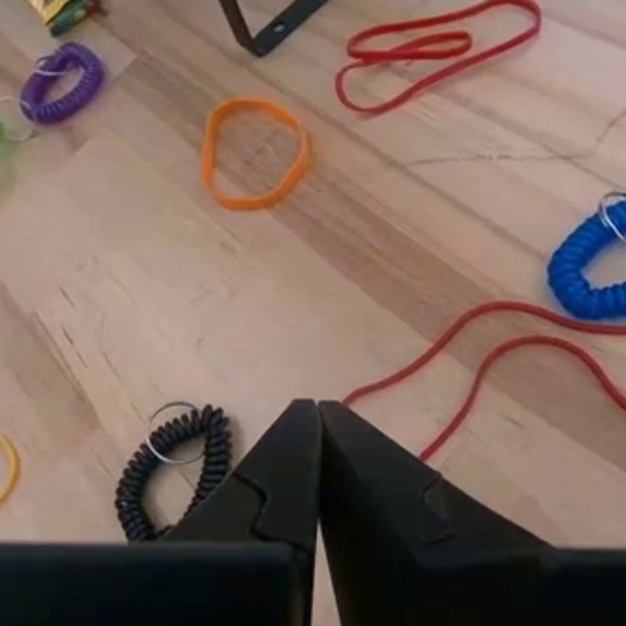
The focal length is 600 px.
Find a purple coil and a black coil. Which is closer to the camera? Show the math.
Purple coil: at (73, 56), depth ≈ 34.7 cm
Black coil: at (204, 421), depth ≈ 22.2 cm
Comparison: 22.2 < 34.7
Answer: black coil
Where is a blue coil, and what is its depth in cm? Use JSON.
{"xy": [625, 299], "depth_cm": 19.1}
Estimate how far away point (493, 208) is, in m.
0.228
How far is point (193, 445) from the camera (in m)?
0.223
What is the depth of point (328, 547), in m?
0.092
